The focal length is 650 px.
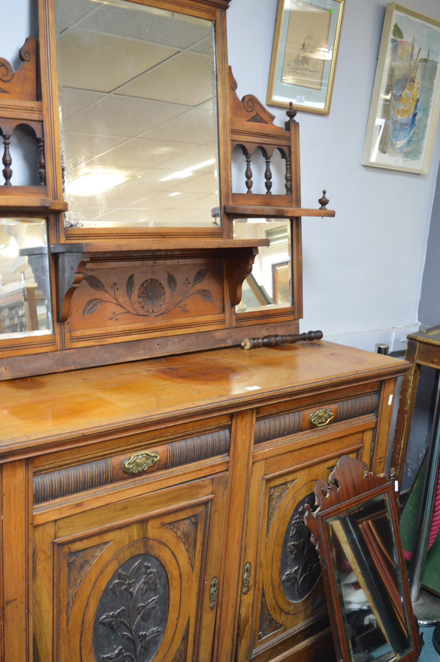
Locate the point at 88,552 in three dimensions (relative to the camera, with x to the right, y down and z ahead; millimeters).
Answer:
(-318, 534, 1537)

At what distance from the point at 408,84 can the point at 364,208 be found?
572 millimetres

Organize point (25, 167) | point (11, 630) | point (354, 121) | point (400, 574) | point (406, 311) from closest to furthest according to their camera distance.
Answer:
point (11, 630), point (25, 167), point (400, 574), point (354, 121), point (406, 311)

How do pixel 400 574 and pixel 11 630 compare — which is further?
pixel 400 574

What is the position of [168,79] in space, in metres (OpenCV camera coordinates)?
(-0.16, -0.77, 2.04)

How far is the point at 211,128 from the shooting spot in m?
2.18

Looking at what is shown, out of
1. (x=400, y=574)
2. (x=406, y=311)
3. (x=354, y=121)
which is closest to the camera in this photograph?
(x=400, y=574)

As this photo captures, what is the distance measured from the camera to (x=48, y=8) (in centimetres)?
176

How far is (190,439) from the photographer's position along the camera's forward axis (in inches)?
66.7

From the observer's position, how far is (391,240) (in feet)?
10.4

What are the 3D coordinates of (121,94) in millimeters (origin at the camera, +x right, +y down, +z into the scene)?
(-288, -690, 1929)

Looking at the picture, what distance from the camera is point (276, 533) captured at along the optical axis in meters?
2.00

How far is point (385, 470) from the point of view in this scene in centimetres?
240

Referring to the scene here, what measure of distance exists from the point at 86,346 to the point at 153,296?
296mm

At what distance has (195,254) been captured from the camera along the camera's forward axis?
2194 millimetres

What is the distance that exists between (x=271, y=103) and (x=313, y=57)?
0.28 meters

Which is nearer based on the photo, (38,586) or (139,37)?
(38,586)

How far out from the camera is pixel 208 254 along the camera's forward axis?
2236mm

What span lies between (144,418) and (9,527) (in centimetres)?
38

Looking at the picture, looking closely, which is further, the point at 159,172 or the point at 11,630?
the point at 159,172

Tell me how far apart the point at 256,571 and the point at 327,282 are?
54.3 inches

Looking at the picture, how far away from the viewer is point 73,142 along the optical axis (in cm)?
184

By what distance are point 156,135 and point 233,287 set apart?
0.58 m
